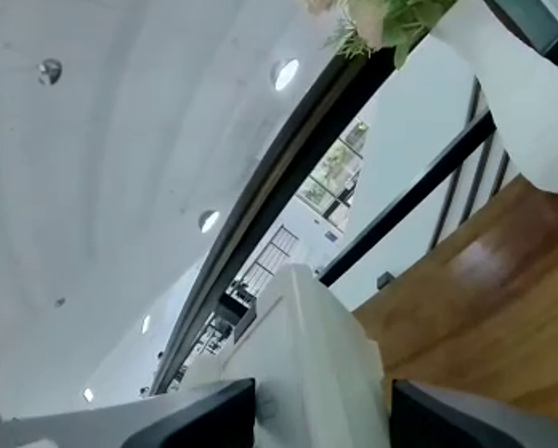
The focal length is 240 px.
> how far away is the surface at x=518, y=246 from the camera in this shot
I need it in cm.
21.7
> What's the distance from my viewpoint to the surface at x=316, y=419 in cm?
5.7
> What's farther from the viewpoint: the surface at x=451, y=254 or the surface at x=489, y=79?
surface at x=451, y=254
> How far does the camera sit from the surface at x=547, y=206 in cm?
20.4
